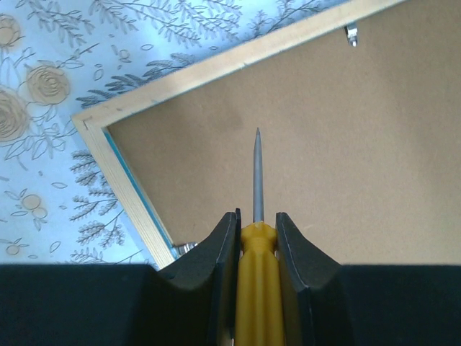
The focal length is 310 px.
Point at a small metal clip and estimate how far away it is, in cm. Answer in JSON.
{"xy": [352, 28], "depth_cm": 24.4}
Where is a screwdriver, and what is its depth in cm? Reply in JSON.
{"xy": [258, 316], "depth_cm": 8.9}
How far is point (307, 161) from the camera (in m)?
0.255
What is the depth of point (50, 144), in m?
0.224
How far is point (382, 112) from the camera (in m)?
0.258
